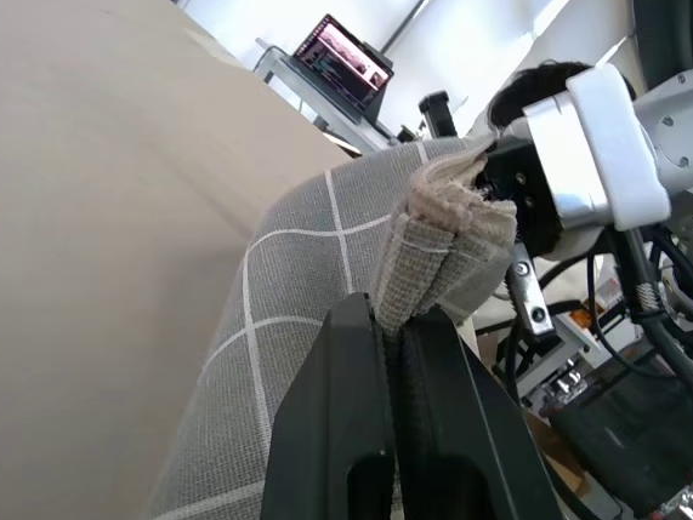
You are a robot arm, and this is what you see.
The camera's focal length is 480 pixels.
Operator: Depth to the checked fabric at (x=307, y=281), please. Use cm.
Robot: approximately 13.8 centimetres
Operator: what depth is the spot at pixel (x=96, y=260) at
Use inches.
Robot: approximately 6.2 inches
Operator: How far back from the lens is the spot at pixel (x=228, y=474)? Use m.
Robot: approximately 0.092 metres
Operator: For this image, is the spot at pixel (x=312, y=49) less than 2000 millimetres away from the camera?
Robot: yes
